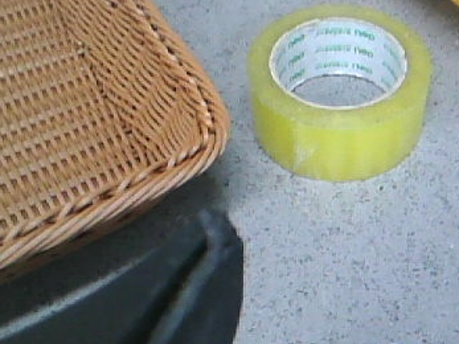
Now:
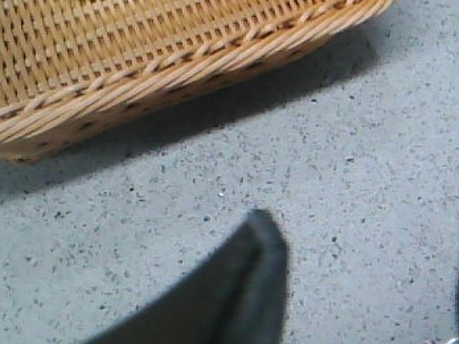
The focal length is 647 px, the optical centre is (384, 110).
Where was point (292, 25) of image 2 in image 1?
[111, 195]
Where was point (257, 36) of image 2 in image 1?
[73, 211]
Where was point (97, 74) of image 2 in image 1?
out of view
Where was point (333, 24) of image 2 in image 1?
[154, 189]
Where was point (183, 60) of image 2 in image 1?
out of view
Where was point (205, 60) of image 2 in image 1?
[16, 241]
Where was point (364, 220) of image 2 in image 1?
out of view
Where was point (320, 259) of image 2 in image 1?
out of view
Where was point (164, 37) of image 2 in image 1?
out of view
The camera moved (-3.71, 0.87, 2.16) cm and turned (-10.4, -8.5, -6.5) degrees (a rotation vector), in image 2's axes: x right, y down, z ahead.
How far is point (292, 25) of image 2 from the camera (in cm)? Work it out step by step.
In image 1: (111, 195)
Lens distortion: small
With the camera's turn undone = (111, 195) rotated by (10.4, 8.5, 6.5) degrees = (218, 51)
Shift in x = 218 − 292 = -74 px
Pixels from centre = 218 − 384 = -166 px
Depth = (focal length × move right − pixels from centre × move ahead) ÷ shift = (647 × (-3.71) − (-166) × 2.16) ÷ (-74) = (-2400.37 − (-358.56)) ÷ (-74) = -2041.81 ÷ (-74) = 27.6 cm
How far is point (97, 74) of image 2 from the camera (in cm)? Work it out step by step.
In image 1: out of view, so can't triangulate
Estimated depth ≈ 33.4 cm
